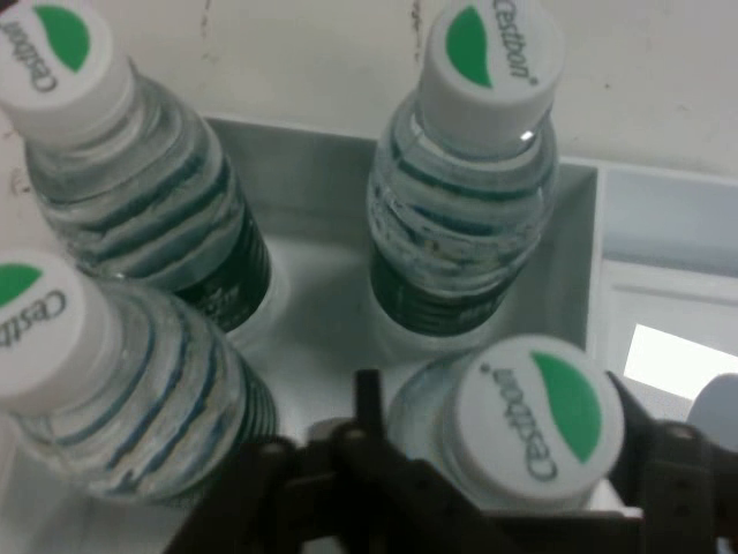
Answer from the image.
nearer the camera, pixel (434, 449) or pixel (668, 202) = pixel (434, 449)
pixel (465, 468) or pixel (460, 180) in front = pixel (465, 468)
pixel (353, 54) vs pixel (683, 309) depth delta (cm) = 13.0
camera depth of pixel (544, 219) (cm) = 21.3
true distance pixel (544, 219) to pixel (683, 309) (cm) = 7.9
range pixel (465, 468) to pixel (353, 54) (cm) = 29.7
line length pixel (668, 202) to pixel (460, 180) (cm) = 13.8
